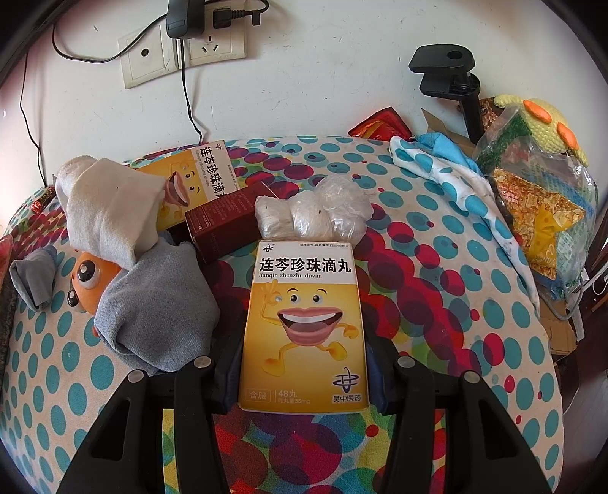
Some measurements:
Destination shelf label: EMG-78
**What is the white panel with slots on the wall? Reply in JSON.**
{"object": "power outlet"}

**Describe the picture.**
Black gripper jaws are at a yellow box with a smiling cartoon on it, over a table with a colorful dotted cover that also holds grey and white cloth items, other boxes and plastic bags.

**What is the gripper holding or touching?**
A yellow medicine box

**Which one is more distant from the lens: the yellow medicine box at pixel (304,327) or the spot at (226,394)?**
the yellow medicine box at pixel (304,327)

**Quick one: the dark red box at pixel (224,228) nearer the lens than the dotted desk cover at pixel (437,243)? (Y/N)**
Y

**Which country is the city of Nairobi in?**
Nairobi is in Kenya.

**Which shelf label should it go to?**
It should go to the shelf labeled EMG-78.

